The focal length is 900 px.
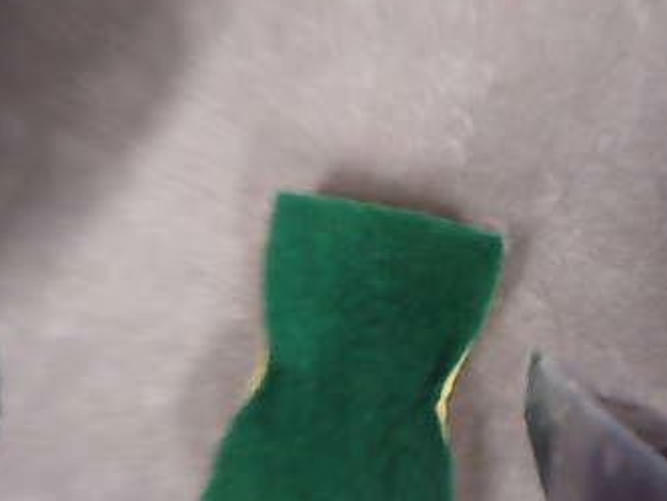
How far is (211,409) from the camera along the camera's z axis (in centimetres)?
28.8

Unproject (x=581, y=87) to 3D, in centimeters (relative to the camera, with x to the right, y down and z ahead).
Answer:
(8.2, -5.5, 30.6)

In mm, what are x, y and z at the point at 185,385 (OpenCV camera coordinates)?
(-48, 43, 290)

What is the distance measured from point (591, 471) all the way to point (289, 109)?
0.211m

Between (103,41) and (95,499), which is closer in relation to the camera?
(95,499)

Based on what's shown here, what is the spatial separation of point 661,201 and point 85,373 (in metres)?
0.193

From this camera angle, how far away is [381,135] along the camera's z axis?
30.5cm

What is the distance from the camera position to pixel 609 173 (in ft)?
0.982

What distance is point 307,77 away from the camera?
1.019 ft

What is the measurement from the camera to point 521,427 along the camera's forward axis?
284 mm

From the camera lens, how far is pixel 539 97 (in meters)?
0.306

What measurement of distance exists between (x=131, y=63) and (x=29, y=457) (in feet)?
0.451

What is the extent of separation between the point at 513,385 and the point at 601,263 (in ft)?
0.157

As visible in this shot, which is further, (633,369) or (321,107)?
(321,107)

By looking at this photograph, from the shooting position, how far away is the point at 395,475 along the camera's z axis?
0.816ft

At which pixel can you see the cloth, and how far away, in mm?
(359, 387), 253 mm

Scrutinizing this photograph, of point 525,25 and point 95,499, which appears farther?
point 525,25

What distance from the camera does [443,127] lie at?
305 mm
